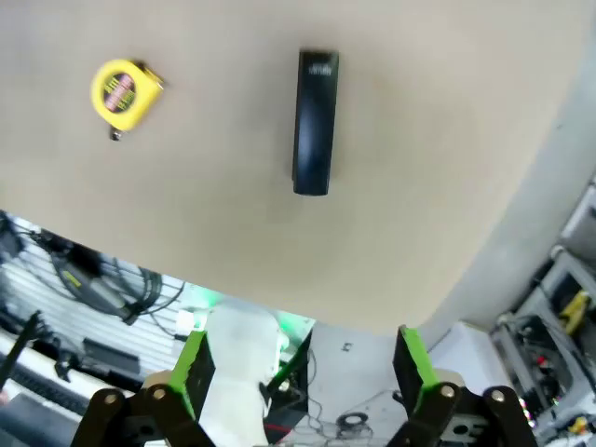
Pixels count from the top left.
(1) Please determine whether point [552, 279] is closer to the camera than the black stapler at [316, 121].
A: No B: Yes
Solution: A: No
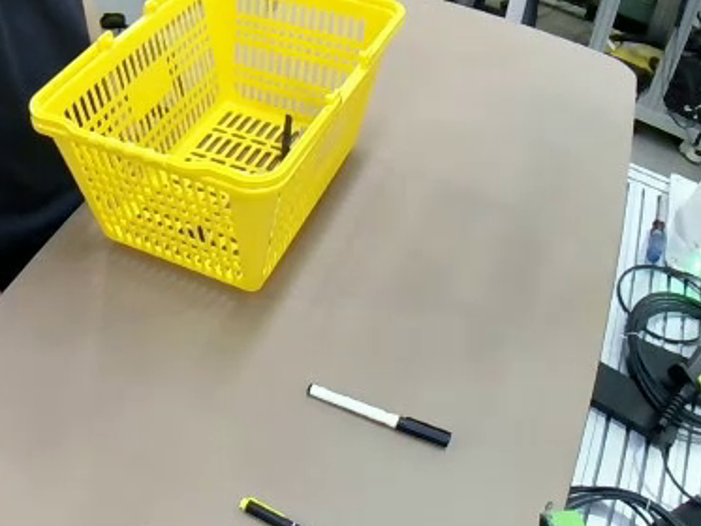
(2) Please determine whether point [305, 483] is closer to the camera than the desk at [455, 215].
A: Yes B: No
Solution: A: Yes
